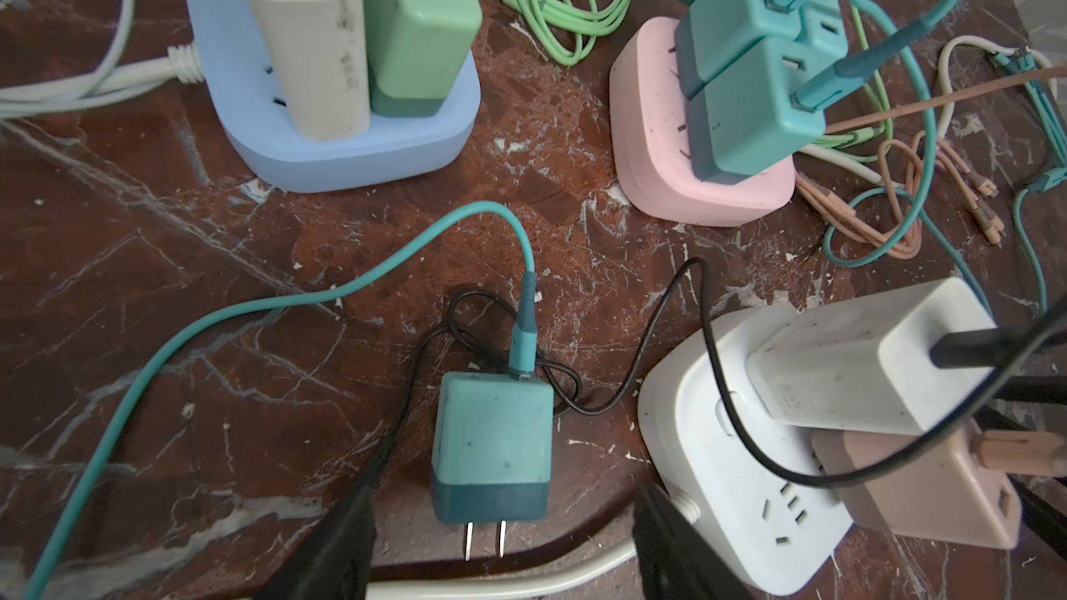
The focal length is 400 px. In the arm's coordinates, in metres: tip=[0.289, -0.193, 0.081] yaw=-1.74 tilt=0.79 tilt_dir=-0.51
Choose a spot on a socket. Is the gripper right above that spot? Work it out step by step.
Socket: at (773, 527)
Going straight down, the gripper lands at: (458, 478)
Error right in the image ≈ 0.134 m
Error up in the image ≈ -0.026 m
Image right, in the arm's axes = (cos(yaw), sin(yaw)) = (cos(-1.74), sin(-1.74)) = (-0.168, -0.986)
Image up, in the arm's axes = (-sin(yaw), cos(yaw)) = (0.986, -0.168)
Move = error right × image right + error up × image up = 0.134 × (-0.168, -0.986) + (-0.026) × (0.986, -0.168) = (-0.048, -0.128) m
Target = tip + move = (0.289, -0.193) + (-0.048, -0.128) = (0.241, -0.321) m
Length of the move = √((-0.048)² + (-0.128)²) = 0.137 m
Lined up (within 0.02 m)? 0.137 ≥ 0.02, so no
